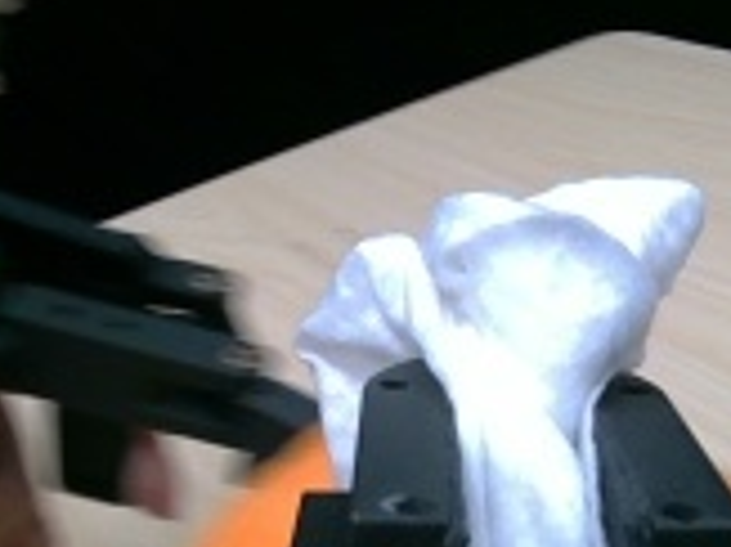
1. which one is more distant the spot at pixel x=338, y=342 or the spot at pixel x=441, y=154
the spot at pixel x=441, y=154
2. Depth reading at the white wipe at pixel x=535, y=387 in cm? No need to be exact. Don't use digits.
nine centimetres
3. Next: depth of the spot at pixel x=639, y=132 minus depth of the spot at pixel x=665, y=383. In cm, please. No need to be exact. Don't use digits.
twenty centimetres
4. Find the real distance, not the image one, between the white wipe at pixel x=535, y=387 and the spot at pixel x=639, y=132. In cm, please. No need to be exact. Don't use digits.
forty-eight centimetres
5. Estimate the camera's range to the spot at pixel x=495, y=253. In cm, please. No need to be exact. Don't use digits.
eleven centimetres
